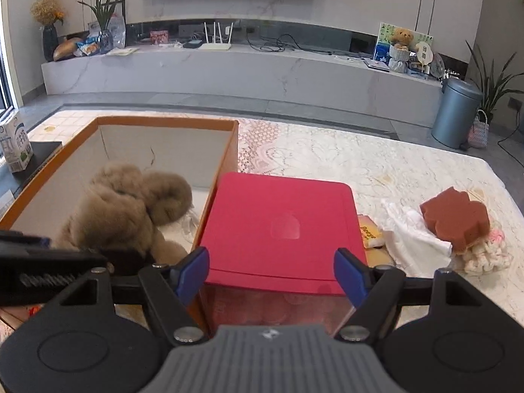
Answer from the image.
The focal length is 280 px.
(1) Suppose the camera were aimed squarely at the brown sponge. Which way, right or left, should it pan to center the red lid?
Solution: left
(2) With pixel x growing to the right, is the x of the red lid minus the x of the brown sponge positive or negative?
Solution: negative
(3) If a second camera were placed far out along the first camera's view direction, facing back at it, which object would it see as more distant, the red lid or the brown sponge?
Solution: the red lid
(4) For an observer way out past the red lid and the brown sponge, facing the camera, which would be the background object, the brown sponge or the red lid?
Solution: the red lid
